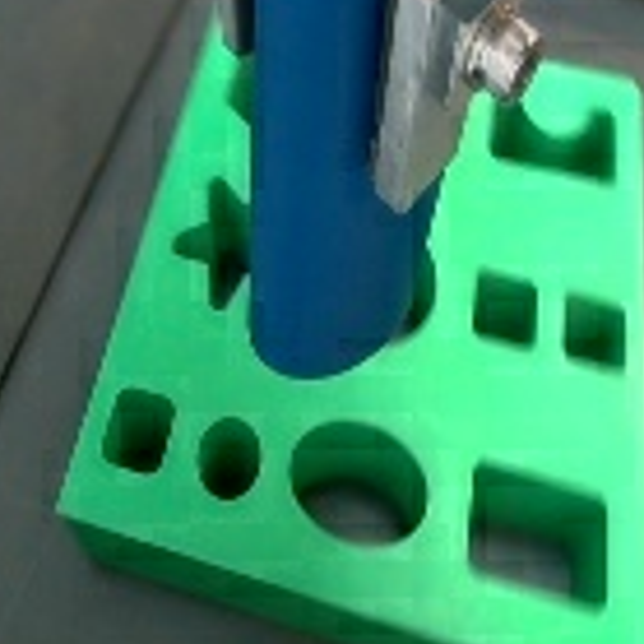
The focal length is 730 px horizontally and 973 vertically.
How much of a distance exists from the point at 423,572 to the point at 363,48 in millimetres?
193

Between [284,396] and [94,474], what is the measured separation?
0.082m

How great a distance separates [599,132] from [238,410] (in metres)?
0.222

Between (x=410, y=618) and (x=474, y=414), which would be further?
(x=474, y=414)

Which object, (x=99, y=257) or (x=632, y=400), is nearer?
(x=632, y=400)

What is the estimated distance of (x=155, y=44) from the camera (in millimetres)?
449

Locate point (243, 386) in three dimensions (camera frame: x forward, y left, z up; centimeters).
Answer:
(31.3, 3.4, -2.0)

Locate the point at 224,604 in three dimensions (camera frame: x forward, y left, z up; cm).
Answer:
(32.4, 4.3, -9.2)

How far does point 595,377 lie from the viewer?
1.040 ft

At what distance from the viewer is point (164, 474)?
0.299 metres

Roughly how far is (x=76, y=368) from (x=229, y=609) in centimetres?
12.3

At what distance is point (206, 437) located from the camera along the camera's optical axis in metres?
0.308

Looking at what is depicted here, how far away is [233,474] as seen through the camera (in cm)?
33.8

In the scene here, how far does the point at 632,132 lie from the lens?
0.367 m

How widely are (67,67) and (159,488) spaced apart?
207 millimetres

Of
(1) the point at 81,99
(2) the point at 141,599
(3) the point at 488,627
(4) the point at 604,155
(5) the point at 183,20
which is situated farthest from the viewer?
(5) the point at 183,20

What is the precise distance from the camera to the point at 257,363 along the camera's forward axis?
31.7 cm

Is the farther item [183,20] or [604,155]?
[183,20]

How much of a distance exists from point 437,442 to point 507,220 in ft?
0.306

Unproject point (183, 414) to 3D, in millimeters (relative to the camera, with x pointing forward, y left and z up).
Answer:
(309, 59, -29)

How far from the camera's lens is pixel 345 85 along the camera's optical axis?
13.4 cm

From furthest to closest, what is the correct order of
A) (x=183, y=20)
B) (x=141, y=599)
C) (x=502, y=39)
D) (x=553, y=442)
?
(x=183, y=20)
(x=141, y=599)
(x=553, y=442)
(x=502, y=39)

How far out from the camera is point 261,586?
29.1cm
